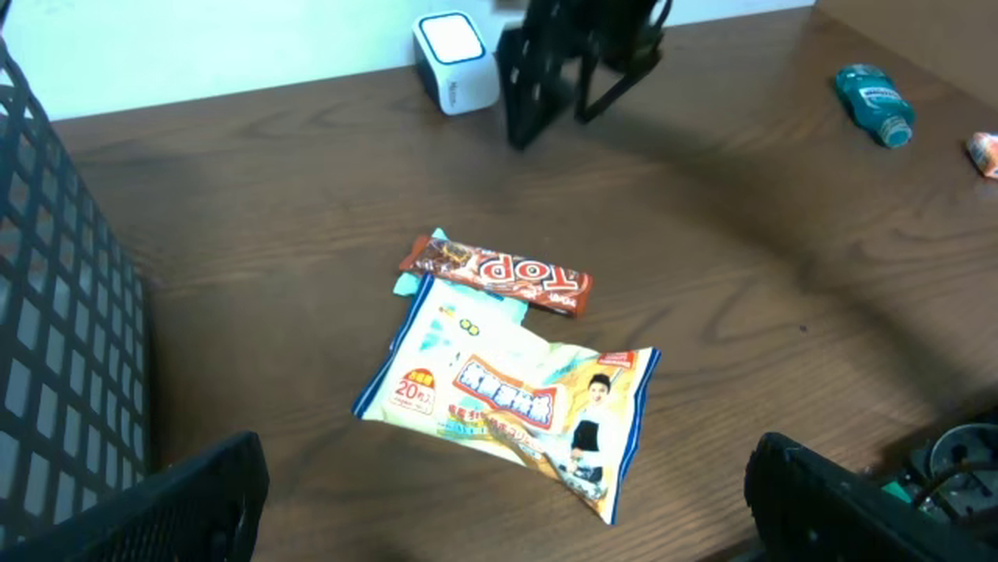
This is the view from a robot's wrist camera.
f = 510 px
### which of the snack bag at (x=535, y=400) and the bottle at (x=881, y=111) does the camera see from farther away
That's the bottle.

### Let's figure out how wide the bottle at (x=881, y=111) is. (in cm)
7.9cm wide.

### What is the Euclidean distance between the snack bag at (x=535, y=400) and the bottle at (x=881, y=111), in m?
I'd say 0.680m.

